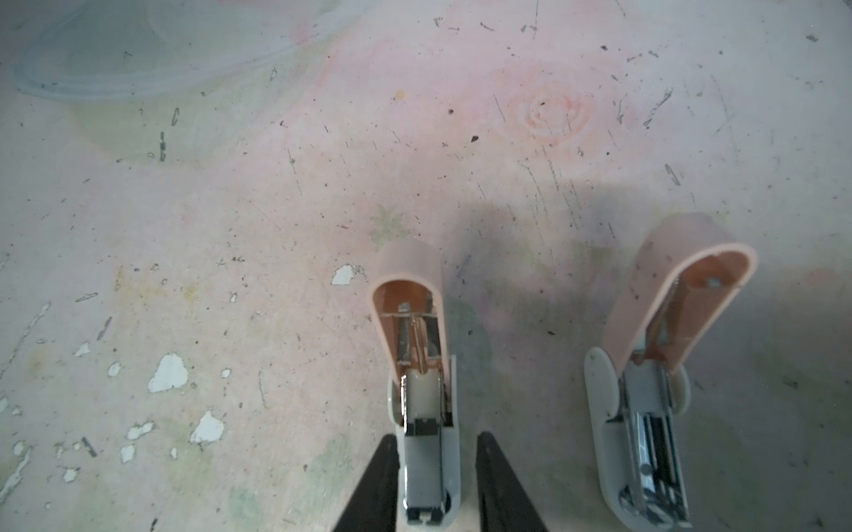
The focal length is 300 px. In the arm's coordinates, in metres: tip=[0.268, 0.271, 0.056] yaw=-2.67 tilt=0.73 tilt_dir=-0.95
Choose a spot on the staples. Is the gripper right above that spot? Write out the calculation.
Staples: at (424, 469)
Spot straight below the gripper: (438, 432)
Gap right in the image ~ -0.005 m
Gap up in the image ~ -0.013 m
Image right, in the arm's axes = (cos(yaw), sin(yaw)) = (cos(-2.67), sin(-2.67)) = (-0.891, -0.454)
Image up, in the arm's axes = (-sin(yaw), cos(yaw)) = (0.454, -0.891)
Move = gap right * image right + gap up * image up = -0.005 * (-0.891, -0.454) + (-0.013) * (0.454, -0.891) = (-0.001, 0.014) m
Target = tip + move = (0.268, 0.271) + (-0.001, 0.014) = (0.267, 0.285) m
Distance to move = sqrt((-0.001)**2 + 0.014**2) = 0.014 m
Lined up (within 0.02 m)? 0.014 < 0.02, so yes
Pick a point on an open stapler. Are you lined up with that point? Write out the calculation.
Open stapler: at (424, 397)
Spot straight below the gripper: (438, 432)
Gap right in the image ~ -0.005 m
Gap up in the image ~ 0.013 m
Image right, in the arm's axes = (cos(yaw), sin(yaw)) = (cos(-2.67), sin(-2.67)) = (-0.891, -0.454)
Image up, in the arm's axes = (-sin(yaw), cos(yaw)) = (0.454, -0.891)
Move = gap right * image right + gap up * image up = -0.005 * (-0.891, -0.454) + 0.013 * (0.454, -0.891) = (0.010, -0.009) m
Target = tip + move = (0.268, 0.271) + (0.010, -0.009) = (0.278, 0.262) m
Distance to move = sqrt(0.010**2 + (-0.009)**2) = 0.013 m
Lined up (within 0.02 m)? 0.013 < 0.02, so yes
